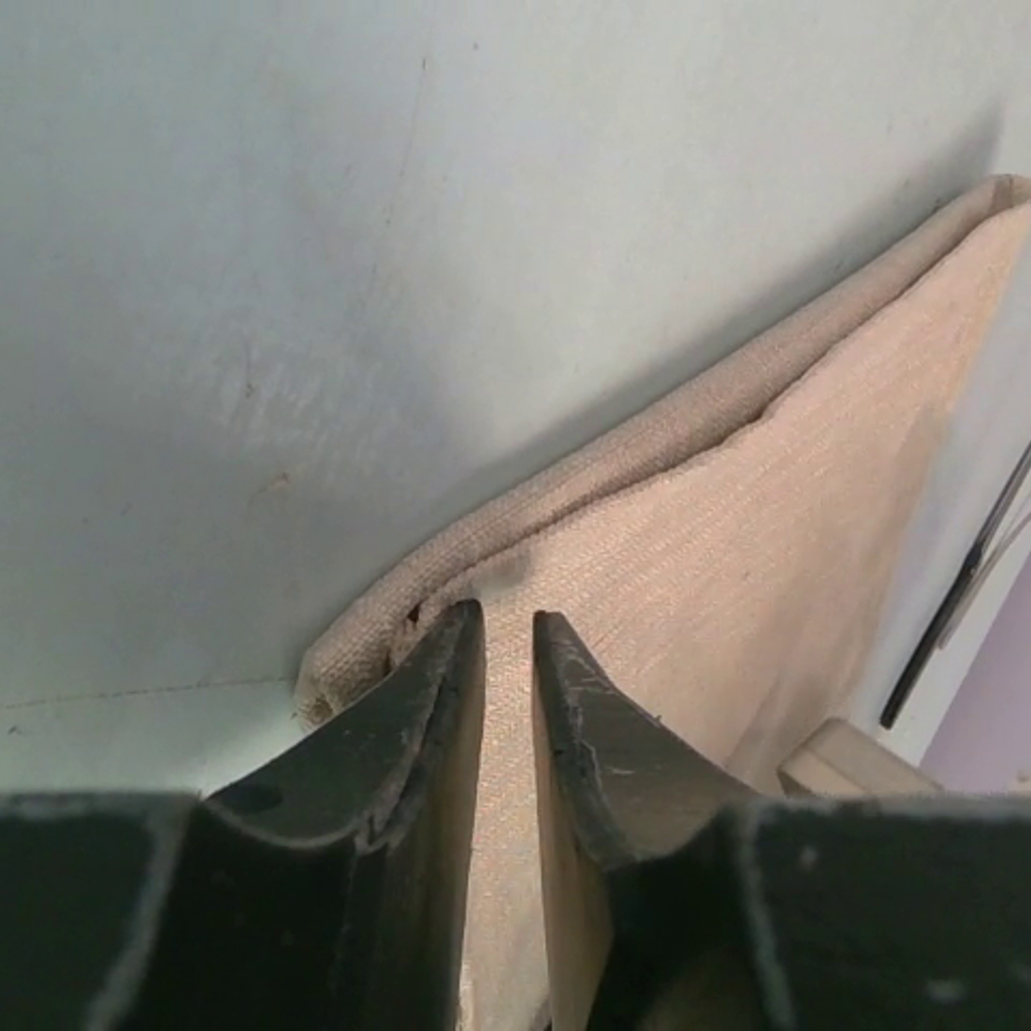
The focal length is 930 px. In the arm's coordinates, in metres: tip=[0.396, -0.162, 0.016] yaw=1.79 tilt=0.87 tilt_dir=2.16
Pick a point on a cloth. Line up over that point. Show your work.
Cloth: at (703, 535)
Where the gripper would land: (459, 609)
Offset right in the picture ~ 0.069 m
Offset up in the picture ~ -0.020 m (measured parallel to the ground, though from here the point appears above the landing spot)
Picture right, in the arm's axes = (cos(yaw), sin(yaw)) = (cos(1.79), sin(1.79)) = (-0.217, 0.976)
Picture up, in the arm's axes = (-sin(yaw), cos(yaw)) = (-0.976, -0.217)
Move = offset right * picture right + offset up * picture up = 0.069 * (-0.217, 0.976) + (-0.020) * (-0.976, -0.217) = (0.005, 0.072) m
Target = tip + move = (0.396, -0.162) + (0.005, 0.072) = (0.401, -0.090) m
Length of the move = sqrt(0.005**2 + 0.072**2) = 0.072 m
Lined up before the move (within 0.02 m)? 0.072 >= 0.02, so no
